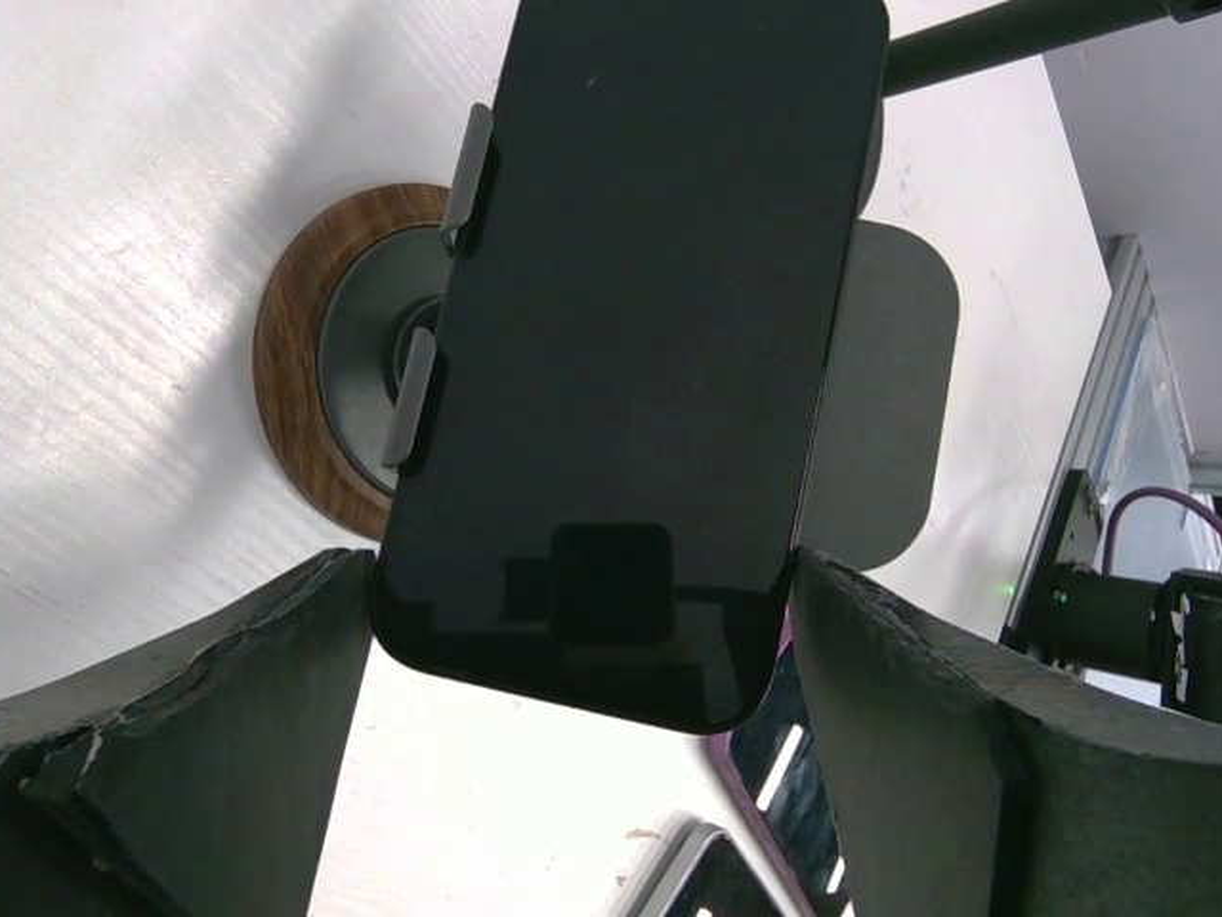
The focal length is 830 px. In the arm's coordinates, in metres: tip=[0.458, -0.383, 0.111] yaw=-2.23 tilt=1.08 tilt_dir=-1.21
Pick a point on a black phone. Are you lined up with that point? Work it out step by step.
Black phone: at (583, 587)
Where the gripper would land, going straight down: (577, 569)
Error right in the picture ≈ -0.002 m
Error up in the picture ≈ -0.002 m
Picture right, in the arm's axes = (cos(yaw), sin(yaw)) = (cos(-2.23), sin(-2.23)) = (-0.612, -0.790)
Picture up, in the arm's axes = (-sin(yaw), cos(yaw)) = (0.790, -0.612)
Move = error right × picture right + error up × picture up = -0.002 × (-0.612, -0.790) + (-0.002) × (0.790, -0.612) = (0.000, 0.003) m
New position = tip + move = (0.458, -0.383) + (0.000, 0.003) = (0.458, -0.380) m
Distance to move = √(0.000² + 0.003²) = 0.003 m
Lined up (within 0.02 m)? 0.003 < 0.02, so yes
